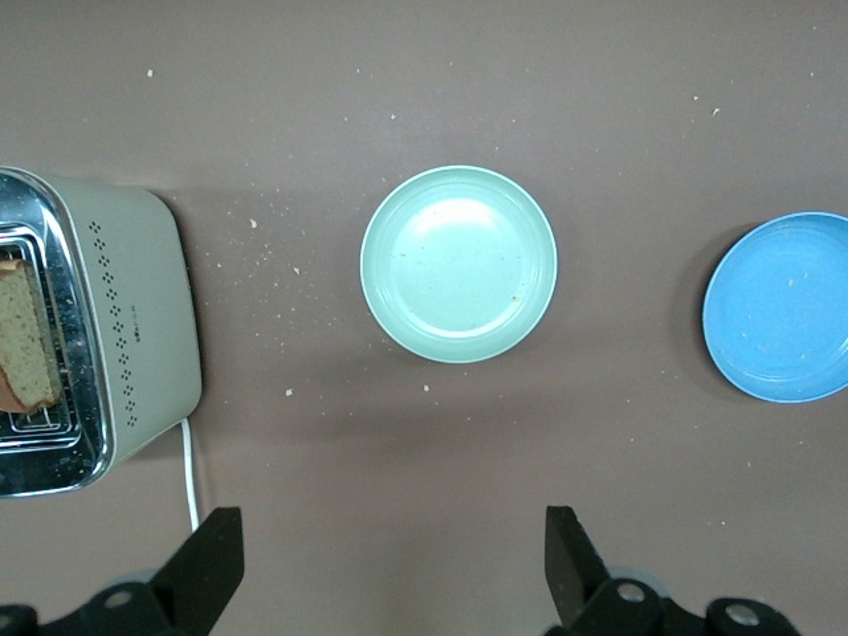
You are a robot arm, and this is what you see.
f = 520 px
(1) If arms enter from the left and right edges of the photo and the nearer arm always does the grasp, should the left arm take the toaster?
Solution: Yes
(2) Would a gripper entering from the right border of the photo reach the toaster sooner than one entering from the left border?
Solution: No
